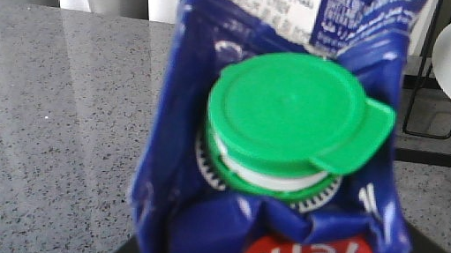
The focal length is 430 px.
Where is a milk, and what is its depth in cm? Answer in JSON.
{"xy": [263, 220], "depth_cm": 7.4}
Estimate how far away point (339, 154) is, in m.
0.070
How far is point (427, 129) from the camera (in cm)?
41.2
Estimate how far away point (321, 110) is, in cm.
7.4
